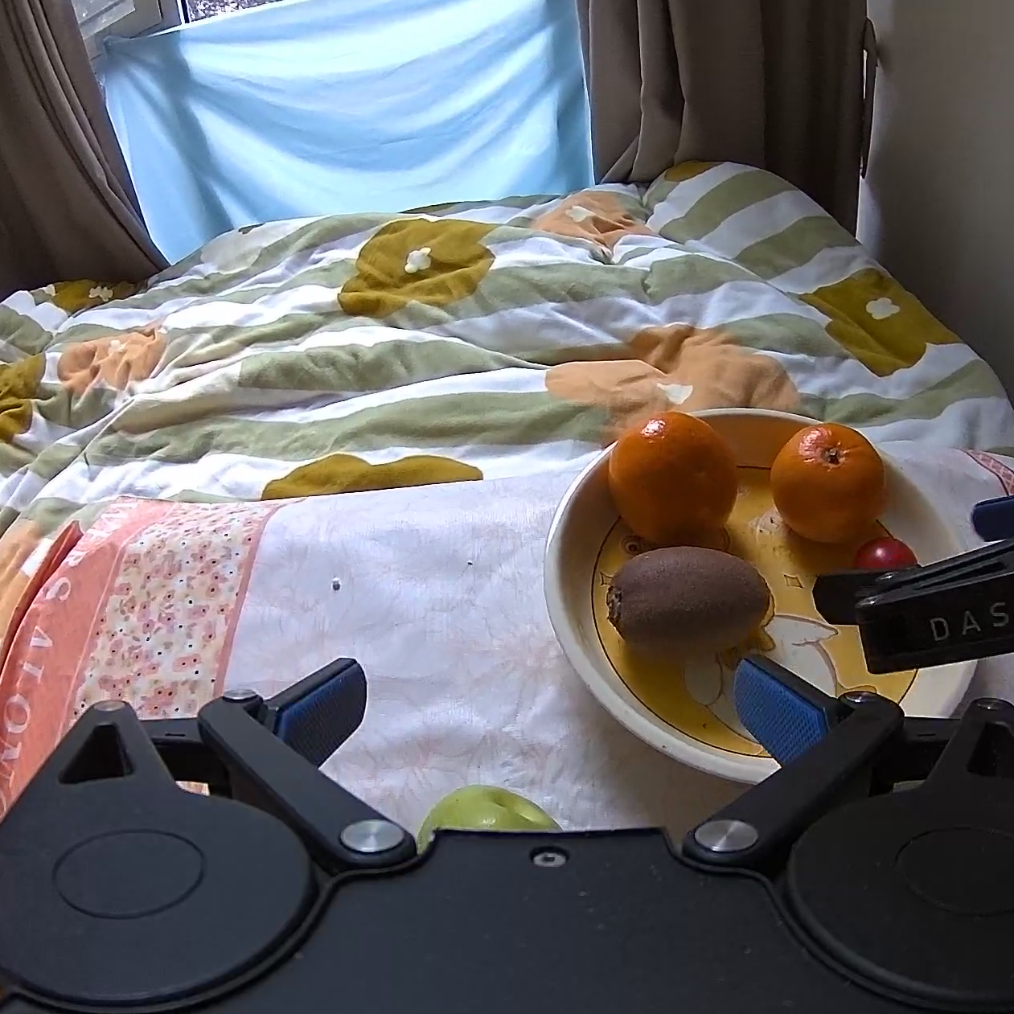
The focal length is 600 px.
Q1. Would the kiwi be narrow enough to fit between fingers spread 1 inch apart?
A1. no

Q2. Which way across the photo must the kiwi be dragged so that it reaches the green apple? Answer right or left.
A2. left

Q3. Determine if the plate at pixel (x=677, y=704) sits right or left of the green apple in the picture.
A3. right

